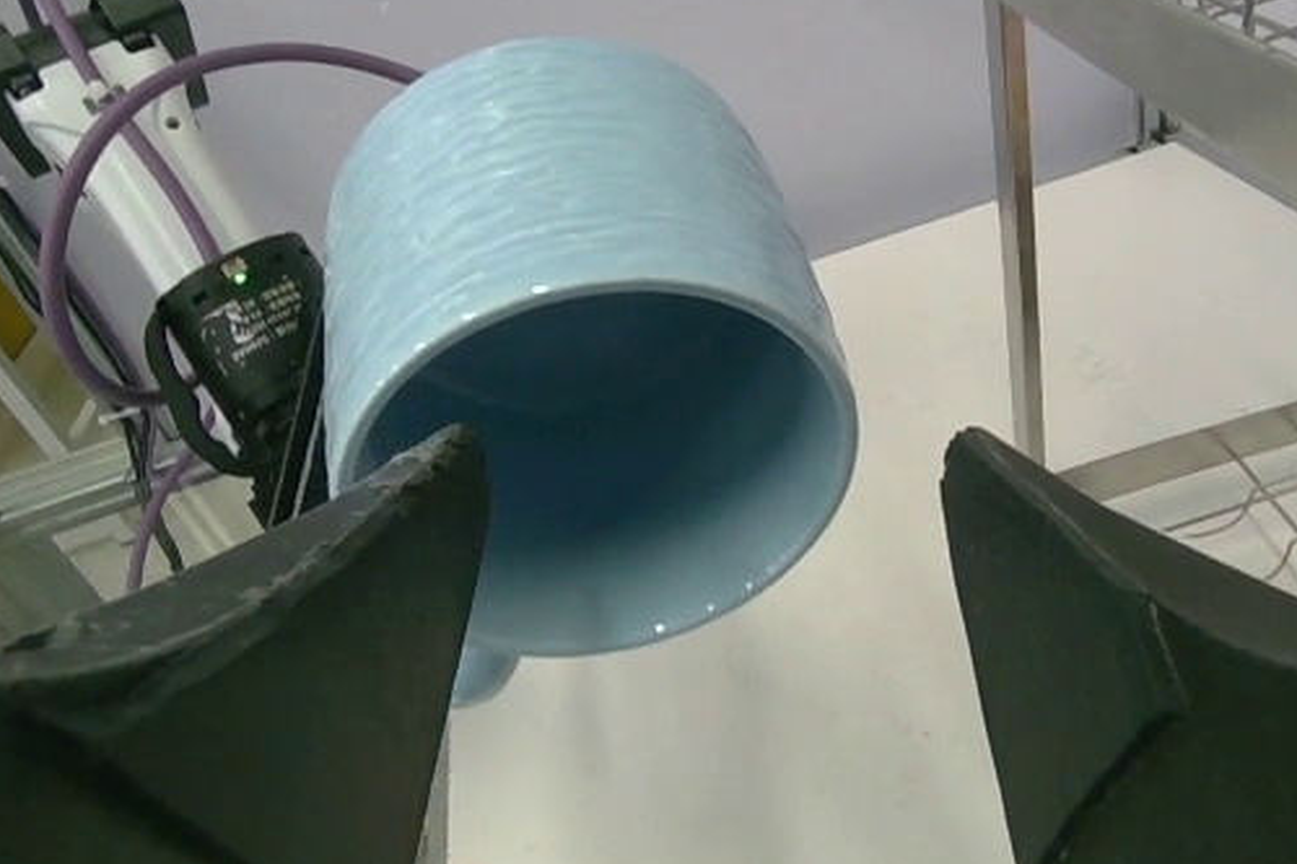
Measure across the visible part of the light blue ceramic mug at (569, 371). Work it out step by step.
Physical size ≈ 11.6 cm
Endpoints: (450, 66), (672, 633)
Size in pixels = √((672 − 450)² + (633 − 66)²) = 609 px
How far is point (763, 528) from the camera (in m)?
0.195
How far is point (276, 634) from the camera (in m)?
0.079
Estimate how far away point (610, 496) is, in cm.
21.6
